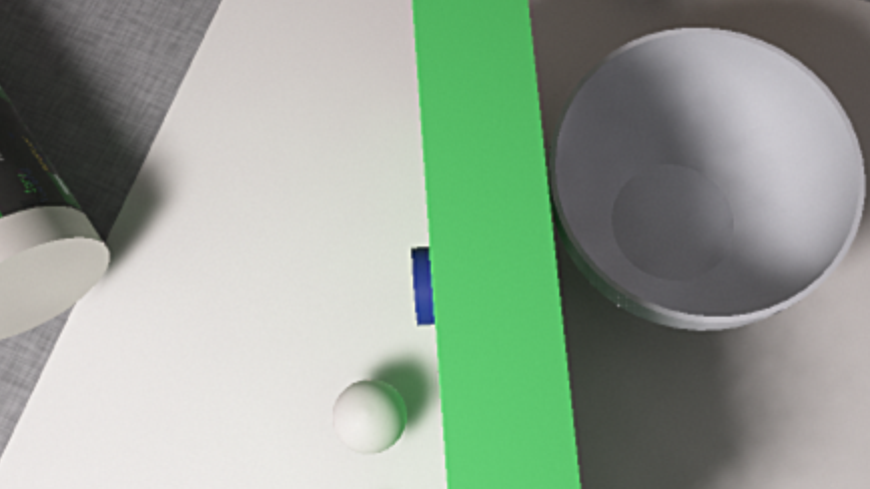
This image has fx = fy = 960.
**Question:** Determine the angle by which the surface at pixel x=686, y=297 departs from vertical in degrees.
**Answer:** 45

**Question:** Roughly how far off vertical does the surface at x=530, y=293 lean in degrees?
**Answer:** 90

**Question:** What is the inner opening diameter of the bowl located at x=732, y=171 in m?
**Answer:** 0.108

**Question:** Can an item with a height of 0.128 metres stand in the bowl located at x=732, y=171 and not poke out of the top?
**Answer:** no

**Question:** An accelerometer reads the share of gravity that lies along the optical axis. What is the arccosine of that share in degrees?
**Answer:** 17

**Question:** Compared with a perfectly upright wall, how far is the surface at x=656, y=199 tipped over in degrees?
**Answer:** 90

